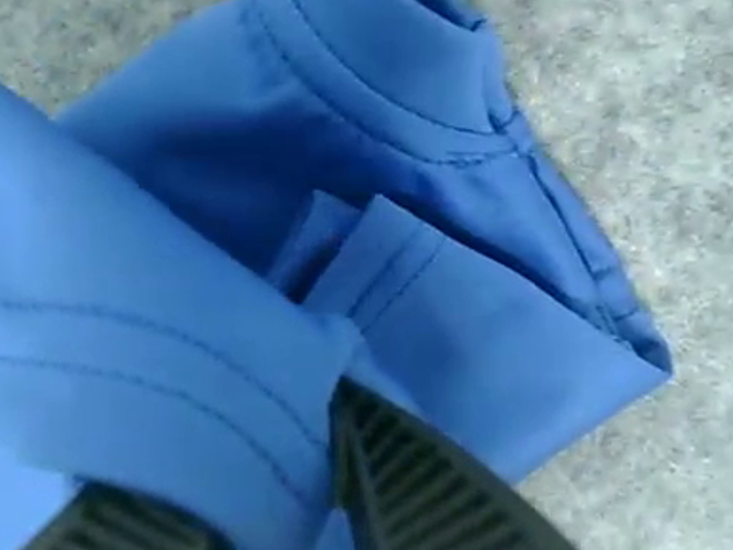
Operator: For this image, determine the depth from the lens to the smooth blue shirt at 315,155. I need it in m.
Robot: Maybe 0.165m.
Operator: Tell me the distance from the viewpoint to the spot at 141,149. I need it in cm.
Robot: Its depth is about 16.3cm.
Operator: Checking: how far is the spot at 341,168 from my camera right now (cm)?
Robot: The spot at 341,168 sits about 16.6cm away.
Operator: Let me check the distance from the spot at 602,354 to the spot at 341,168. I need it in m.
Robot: My estimate is 0.065m.
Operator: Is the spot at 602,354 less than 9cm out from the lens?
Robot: no
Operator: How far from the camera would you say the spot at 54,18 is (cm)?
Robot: The depth is 19.7cm.
